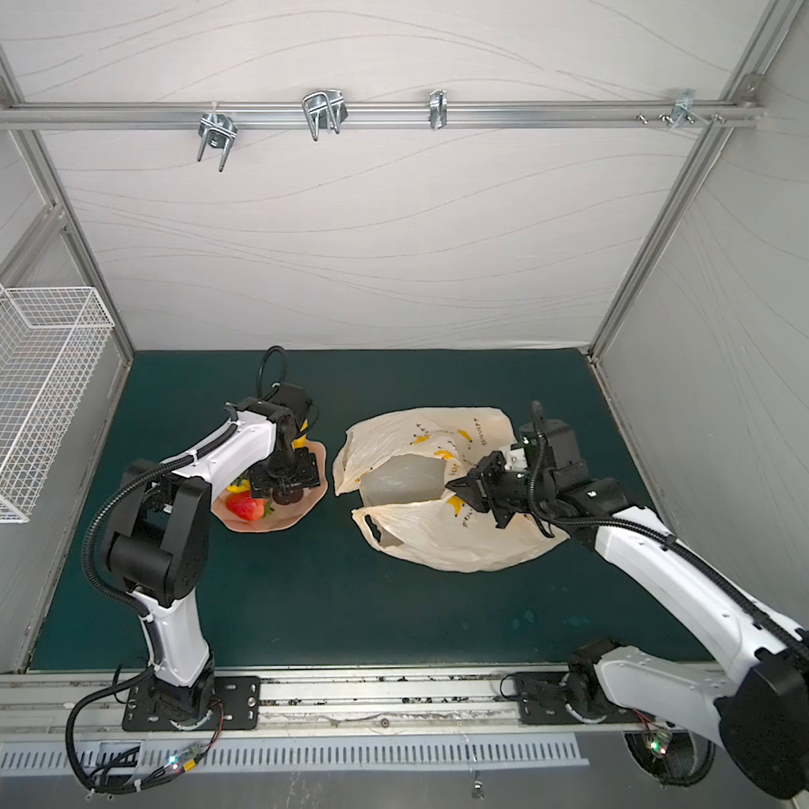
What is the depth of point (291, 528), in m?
0.867
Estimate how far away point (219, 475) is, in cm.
55.6
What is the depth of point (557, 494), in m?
0.629
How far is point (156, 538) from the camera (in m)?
0.509
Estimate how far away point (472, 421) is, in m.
1.073
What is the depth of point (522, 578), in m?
0.882
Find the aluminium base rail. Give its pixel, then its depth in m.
(15, 708), 0.758 m
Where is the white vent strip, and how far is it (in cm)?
(81, 759), 71.3 cm
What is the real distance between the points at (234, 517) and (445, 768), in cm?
51.4
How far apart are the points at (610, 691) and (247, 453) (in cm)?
55.4
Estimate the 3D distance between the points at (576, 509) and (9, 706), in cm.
88.1
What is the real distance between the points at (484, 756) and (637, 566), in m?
0.400
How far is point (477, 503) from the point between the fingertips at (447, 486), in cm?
8.2
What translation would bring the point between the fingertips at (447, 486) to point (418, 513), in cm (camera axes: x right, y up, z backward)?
-5.7, -3.1, 5.8
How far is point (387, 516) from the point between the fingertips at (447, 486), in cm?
12.6
